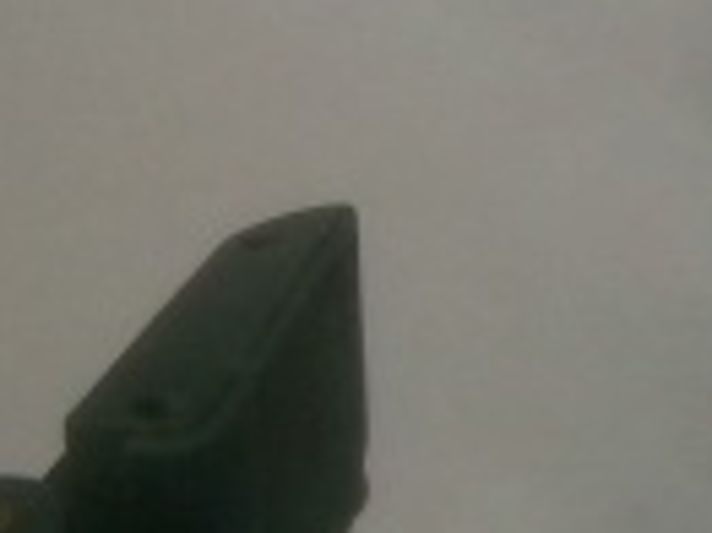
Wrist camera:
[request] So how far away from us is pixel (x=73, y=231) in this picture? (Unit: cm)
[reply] ~23.7 cm
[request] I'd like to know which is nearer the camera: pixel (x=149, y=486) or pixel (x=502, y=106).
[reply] Pixel (x=149, y=486)
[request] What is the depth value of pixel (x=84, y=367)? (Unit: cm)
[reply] ~21.9 cm
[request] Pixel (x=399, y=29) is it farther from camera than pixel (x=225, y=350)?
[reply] Yes
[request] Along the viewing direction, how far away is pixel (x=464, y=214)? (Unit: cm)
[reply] ~21.1 cm
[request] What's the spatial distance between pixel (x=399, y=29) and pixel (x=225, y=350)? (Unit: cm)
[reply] ~16.9 cm
